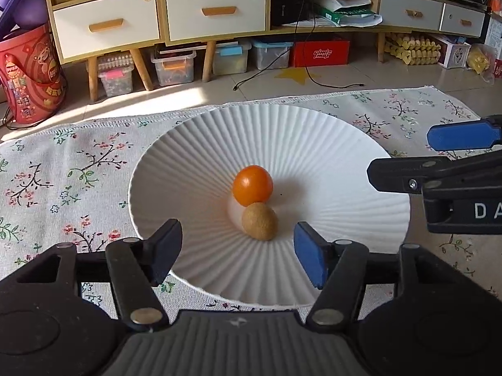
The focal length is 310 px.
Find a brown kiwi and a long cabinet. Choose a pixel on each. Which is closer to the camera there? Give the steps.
Brown kiwi: at (258, 221), depth: about 21.1 cm
Long cabinet: at (206, 10), depth: about 97.9 cm
Comparison: 21.1 < 97.9
Closer to the camera: brown kiwi
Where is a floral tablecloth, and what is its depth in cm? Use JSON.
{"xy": [40, 188], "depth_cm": 26.1}
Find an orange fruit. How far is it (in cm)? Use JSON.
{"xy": [252, 185], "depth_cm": 22.8}
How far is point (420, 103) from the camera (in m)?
0.415
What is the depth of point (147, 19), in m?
0.941
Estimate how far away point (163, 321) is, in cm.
6.0
